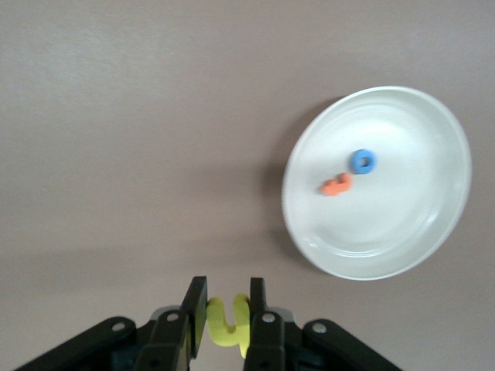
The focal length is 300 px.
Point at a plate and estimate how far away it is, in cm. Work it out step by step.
Position in the image: (373, 231)
Edge pixels: (376, 87), (376, 278)
Size in the image = 278 - 87 = 191 px
Real size ≈ 20.0 cm
Depth = focal length × real size / size in the image = 300 × 20.0 / 191 = 31.4 cm
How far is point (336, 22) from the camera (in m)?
0.28
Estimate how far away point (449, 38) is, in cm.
29.8
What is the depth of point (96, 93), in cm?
26.7
